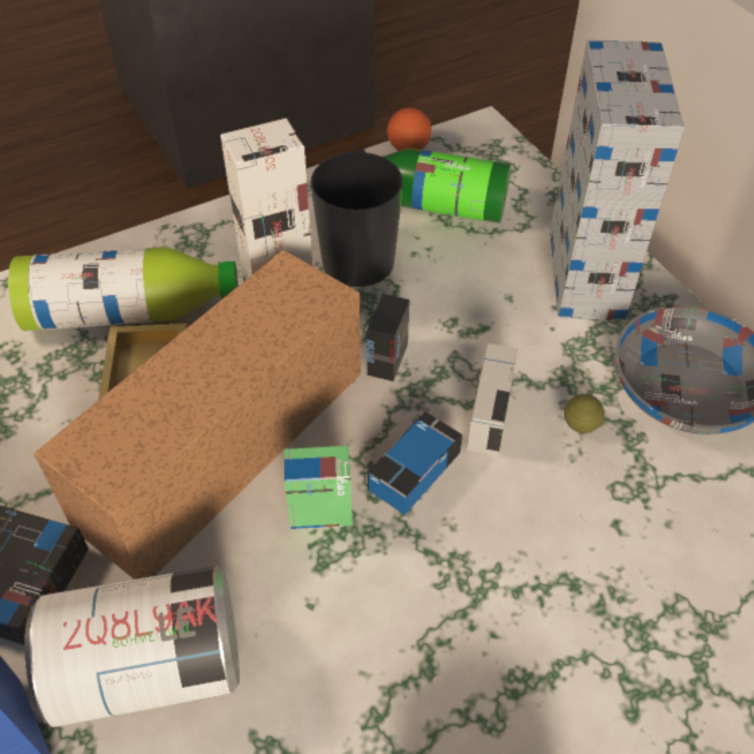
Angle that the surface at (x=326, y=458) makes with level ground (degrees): 0
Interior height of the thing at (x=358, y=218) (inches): 3.3
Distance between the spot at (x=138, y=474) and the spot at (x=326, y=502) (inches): 5.0
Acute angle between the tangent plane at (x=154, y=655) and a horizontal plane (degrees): 37
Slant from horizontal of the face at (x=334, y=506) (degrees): 90
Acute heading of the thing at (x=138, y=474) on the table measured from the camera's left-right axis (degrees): 52
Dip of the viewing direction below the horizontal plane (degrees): 51
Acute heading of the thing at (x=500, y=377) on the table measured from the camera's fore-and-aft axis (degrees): 13
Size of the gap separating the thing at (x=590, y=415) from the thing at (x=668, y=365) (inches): 0.8
